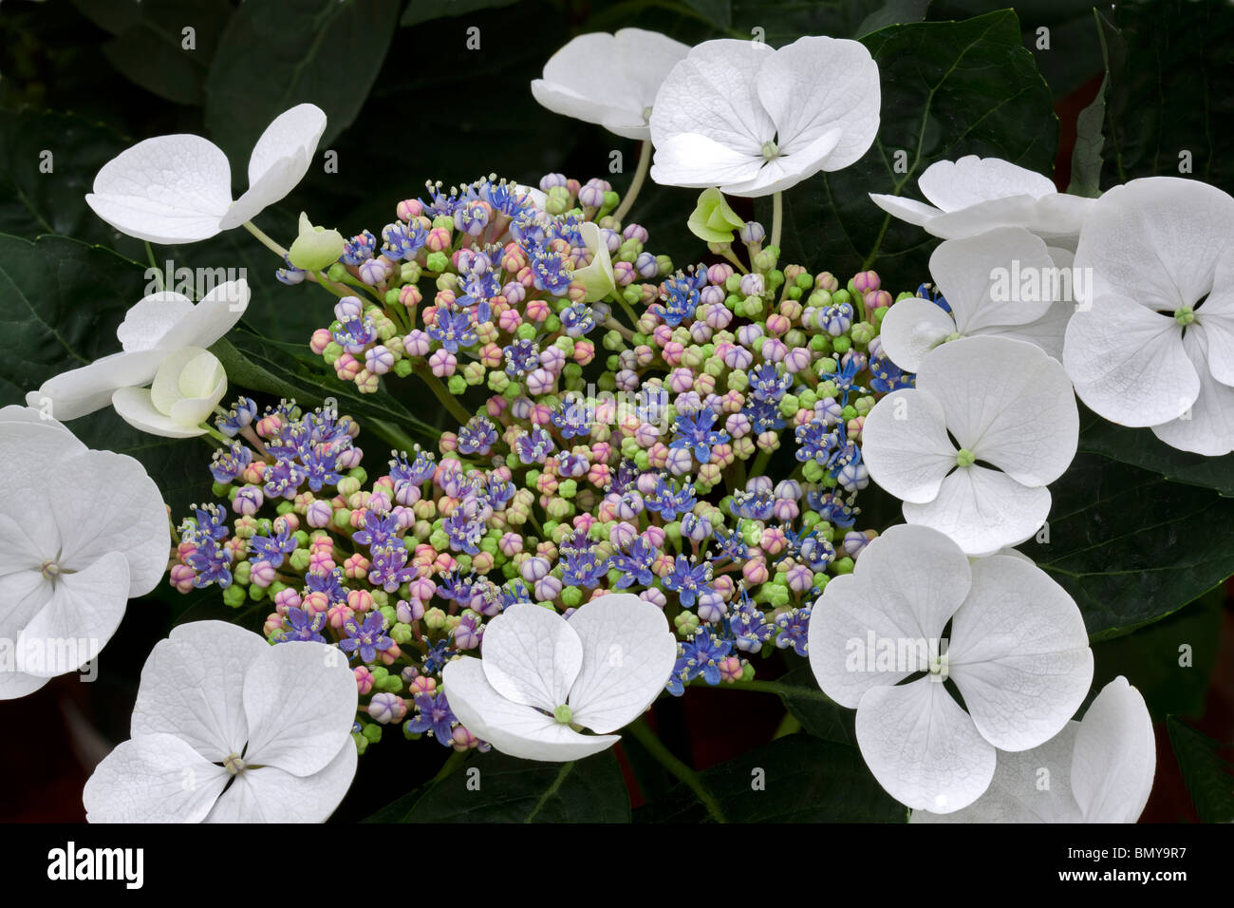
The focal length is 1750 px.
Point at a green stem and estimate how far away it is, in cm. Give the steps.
Location: (675, 767)
Edges: (632, 723), (727, 822)
Size in pixels = sqrt((727 - 632)^2 + (822 - 723)^2) = 137 px
Real size: about 2.3 cm
Depth = focal length * real size / size in pixels = 1750 * 2.3 / 137 = 29.4 cm
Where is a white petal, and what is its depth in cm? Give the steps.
Location: (1019, 653)
Edges: (1007, 558), (1029, 745)
Size in pixels = sqrt((1029 - 1007)^2 + (745 - 558)^2) = 188 px
Real size: about 2.7 cm
Depth = focal length * real size / size in pixels = 1750 * 2.7 / 188 = 25.1 cm
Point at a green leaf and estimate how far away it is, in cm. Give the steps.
Location: (917, 134)
Edges: (809, 267), (1018, 23)
Size in pixels = sqrt((1018 - 809)^2 + (267 - 23)^2) = 321 px
Real size: about 5.4 cm
Depth = focal length * real size / size in pixels = 1750 * 5.4 / 321 = 29.4 cm
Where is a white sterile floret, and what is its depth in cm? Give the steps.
Location: (979, 656)
Edges: (826, 590), (1060, 728)
Size in pixels = sqrt((1060 - 826)^2 + (728 - 590)^2) = 272 px
Real size: about 3.9 cm
Depth = focal length * real size / size in pixels = 1750 * 3.9 / 272 = 25.1 cm
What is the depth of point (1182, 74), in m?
0.290
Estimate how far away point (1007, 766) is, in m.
0.261
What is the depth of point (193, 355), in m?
0.264
